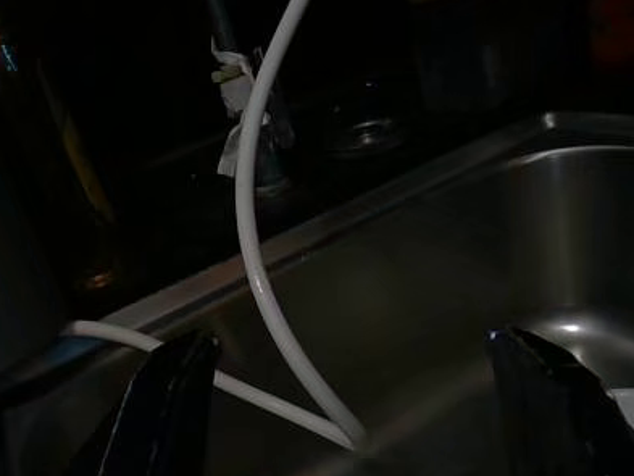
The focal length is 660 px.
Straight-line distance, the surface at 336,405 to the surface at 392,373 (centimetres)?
I'd say 19.8 centimetres.
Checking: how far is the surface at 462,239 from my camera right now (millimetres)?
529 millimetres from the camera.
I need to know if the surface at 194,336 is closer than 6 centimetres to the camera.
No
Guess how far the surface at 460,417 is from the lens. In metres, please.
0.531 metres, roughly.
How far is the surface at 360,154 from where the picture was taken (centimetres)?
I'd say 55.0 centimetres.
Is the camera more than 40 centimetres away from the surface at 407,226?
Yes
